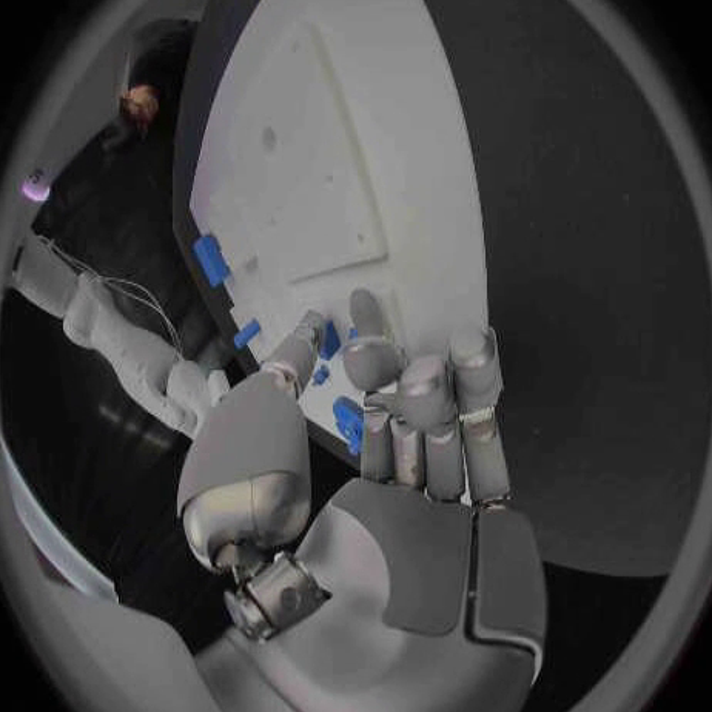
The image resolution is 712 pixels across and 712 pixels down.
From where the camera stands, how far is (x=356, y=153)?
8.8 cm

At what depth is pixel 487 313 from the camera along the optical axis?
0.317 ft

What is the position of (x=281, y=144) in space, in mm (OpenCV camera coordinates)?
(-47, -107, 103)

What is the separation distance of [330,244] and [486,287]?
0.303 feet

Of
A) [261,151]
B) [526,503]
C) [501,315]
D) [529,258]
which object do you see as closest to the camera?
[529,258]

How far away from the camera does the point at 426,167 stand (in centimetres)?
7.8

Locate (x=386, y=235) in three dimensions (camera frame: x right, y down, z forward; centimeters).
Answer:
(1.7, -5.4, 11.0)

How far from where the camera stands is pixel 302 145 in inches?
3.78

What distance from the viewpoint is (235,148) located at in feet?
0.417

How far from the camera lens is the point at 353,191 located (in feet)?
0.318

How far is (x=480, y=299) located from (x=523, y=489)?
0.516 ft

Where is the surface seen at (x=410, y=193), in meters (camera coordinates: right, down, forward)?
(0.026, -0.063, 0.089)

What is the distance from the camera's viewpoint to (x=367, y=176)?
95mm

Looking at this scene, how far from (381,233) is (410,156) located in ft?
0.123

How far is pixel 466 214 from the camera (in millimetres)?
79

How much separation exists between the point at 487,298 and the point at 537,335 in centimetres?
3.1

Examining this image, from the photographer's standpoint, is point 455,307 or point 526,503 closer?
point 455,307

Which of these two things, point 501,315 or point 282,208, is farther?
point 282,208

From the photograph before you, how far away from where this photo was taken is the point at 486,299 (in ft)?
0.307

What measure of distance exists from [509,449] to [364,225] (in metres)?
0.162

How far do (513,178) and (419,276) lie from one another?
0.208 feet

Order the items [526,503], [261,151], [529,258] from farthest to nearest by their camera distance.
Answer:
[526,503], [261,151], [529,258]
